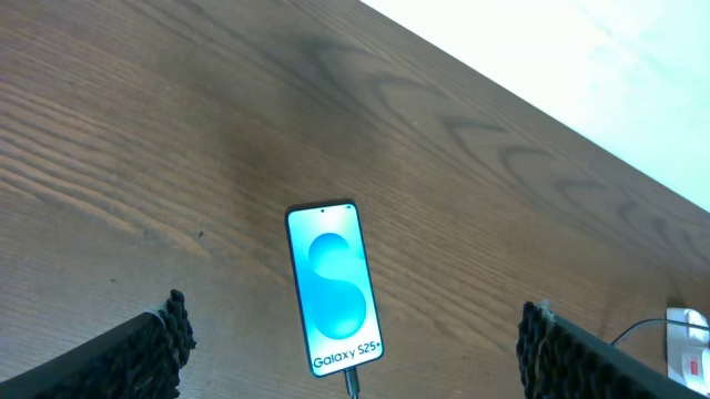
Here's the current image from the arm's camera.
For the fingers to line up with the phone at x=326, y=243, the hand should shift 1.2 inches left.
Judging by eye, the phone is 14.0 inches from the camera.
